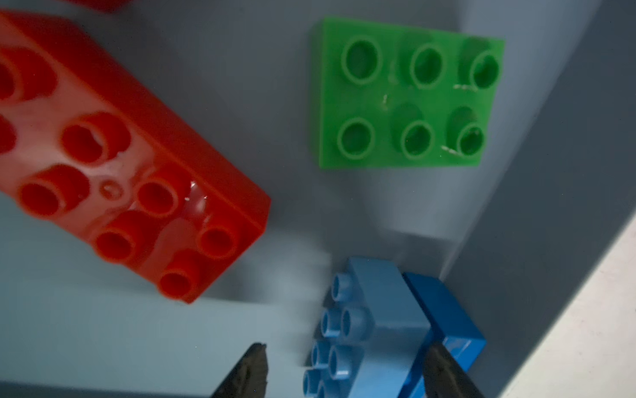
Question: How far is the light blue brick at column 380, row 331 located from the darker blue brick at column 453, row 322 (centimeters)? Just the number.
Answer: 3.3

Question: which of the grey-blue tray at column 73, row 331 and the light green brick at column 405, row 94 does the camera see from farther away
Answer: grey-blue tray

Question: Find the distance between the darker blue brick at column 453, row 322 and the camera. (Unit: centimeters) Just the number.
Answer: 9.9

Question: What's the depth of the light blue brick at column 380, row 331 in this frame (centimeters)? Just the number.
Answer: 8.5

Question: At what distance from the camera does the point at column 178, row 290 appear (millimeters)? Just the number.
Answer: 81

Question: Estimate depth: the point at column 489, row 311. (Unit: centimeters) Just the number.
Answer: 10.2

